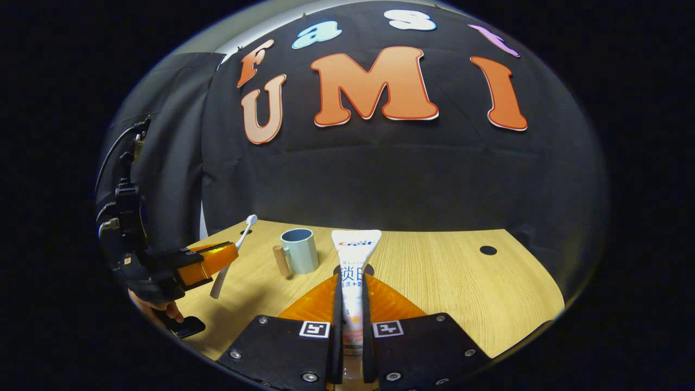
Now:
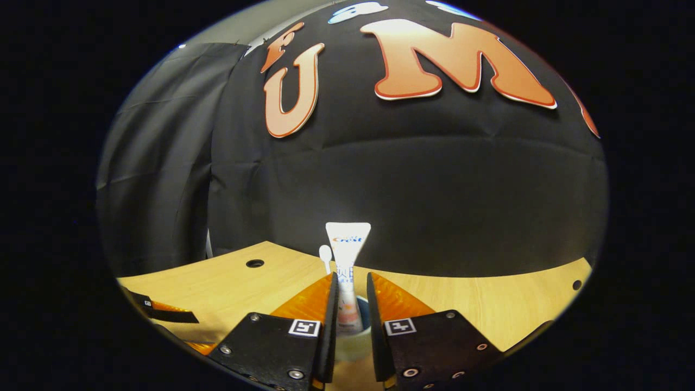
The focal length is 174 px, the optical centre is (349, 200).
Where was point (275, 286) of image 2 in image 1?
[263, 238]
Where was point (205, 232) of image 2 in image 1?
[200, 217]
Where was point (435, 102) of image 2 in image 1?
[347, 126]
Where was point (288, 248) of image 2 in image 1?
[266, 220]
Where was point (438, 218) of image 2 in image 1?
[349, 190]
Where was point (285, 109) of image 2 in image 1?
[260, 124]
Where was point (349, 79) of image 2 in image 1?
[301, 109]
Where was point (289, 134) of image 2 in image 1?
[263, 142]
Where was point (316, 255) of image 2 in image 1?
[285, 222]
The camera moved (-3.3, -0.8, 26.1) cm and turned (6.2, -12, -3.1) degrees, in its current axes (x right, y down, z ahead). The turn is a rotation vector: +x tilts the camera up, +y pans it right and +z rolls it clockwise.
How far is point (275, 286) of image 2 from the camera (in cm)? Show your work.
In image 1: (263, 238)
Lens distortion: too large to triangulate
Estimated depth ≈ 29.4 cm
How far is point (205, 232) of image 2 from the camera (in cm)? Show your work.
In image 1: (200, 217)
Lens distortion: too large to triangulate
Estimated depth ≈ 53.6 cm
